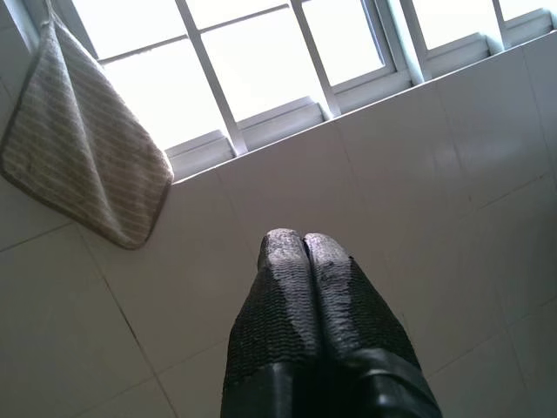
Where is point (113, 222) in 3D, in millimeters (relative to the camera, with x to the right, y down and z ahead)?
(-200, 17, 417)

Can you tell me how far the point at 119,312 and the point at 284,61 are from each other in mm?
432

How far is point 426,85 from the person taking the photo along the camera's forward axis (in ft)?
1.742

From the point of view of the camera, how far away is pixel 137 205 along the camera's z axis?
16.89 inches

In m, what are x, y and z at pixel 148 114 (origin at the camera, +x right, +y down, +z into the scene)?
(-0.191, -0.133, 0.502)

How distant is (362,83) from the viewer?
58.7 cm

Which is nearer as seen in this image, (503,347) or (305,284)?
(305,284)

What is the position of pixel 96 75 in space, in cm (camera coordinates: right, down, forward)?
(-22.9, -16.3, 43.1)

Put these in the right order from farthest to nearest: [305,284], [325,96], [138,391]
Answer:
[325,96] > [138,391] > [305,284]

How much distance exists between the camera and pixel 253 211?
1.551ft

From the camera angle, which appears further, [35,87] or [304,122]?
[304,122]

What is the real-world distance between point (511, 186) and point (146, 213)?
1.898ft

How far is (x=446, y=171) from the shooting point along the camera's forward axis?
1.818ft

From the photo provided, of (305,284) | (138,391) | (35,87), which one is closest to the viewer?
(305,284)

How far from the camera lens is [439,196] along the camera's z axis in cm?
55.5

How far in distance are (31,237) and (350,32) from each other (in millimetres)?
549

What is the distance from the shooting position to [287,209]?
486 mm

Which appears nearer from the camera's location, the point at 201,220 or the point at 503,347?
the point at 201,220

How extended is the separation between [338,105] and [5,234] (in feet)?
1.522

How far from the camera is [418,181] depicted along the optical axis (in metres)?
0.541

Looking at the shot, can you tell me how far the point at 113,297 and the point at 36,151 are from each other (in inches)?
7.45

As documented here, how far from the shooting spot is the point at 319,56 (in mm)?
531

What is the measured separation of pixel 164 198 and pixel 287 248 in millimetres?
391
